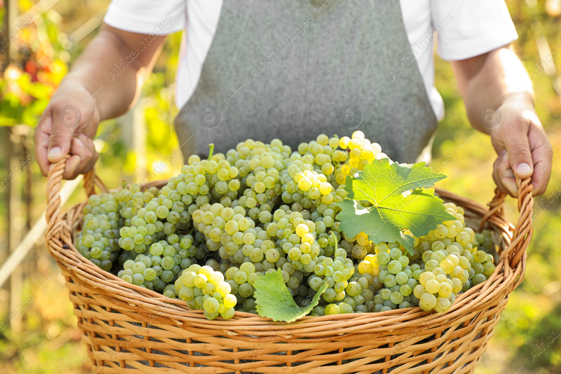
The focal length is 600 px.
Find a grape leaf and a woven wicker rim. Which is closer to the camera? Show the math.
Grape leaf: at (391, 202), depth ≈ 77.0 cm
Woven wicker rim: at (307, 323), depth ≈ 66.4 cm
Depths: 66.4 < 77.0
Answer: woven wicker rim
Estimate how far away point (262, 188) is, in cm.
80.1
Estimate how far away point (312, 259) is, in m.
0.733
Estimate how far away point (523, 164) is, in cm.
78.8
